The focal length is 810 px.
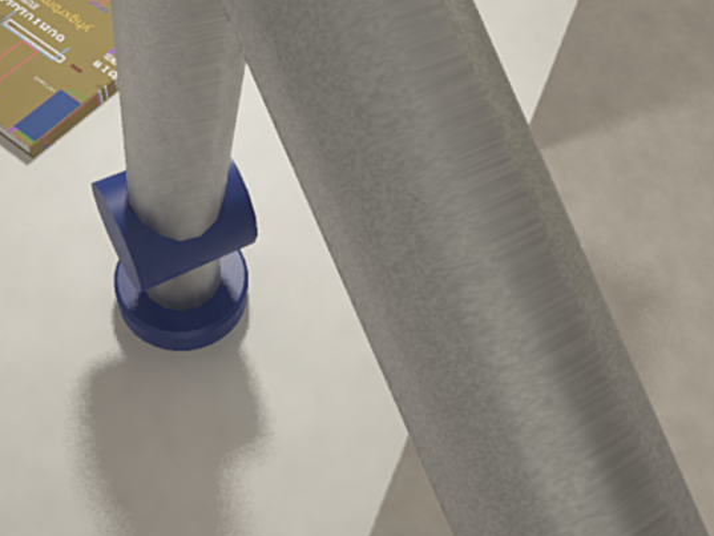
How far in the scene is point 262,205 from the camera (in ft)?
2.518

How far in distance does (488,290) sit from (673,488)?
0.240 feet

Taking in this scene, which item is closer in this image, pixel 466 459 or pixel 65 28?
pixel 466 459

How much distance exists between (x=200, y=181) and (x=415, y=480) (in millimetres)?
1023

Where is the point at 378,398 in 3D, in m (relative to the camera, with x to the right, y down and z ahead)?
(0.018, 0.111, 0.692)

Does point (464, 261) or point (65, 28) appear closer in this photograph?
point (464, 261)

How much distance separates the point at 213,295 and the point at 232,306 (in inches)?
0.73

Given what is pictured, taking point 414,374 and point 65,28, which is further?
point 65,28

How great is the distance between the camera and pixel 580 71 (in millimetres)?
1916

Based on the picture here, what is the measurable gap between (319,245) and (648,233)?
45.62 inches

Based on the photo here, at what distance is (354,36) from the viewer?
0.201 meters

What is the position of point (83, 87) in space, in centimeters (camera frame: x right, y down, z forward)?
(-26.8, -17.7, 78.1)

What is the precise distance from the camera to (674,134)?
6.101ft

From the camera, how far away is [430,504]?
1.380 meters

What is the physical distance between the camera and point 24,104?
761 millimetres

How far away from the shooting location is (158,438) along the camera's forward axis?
64.9 centimetres

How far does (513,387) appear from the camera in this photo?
20.3cm
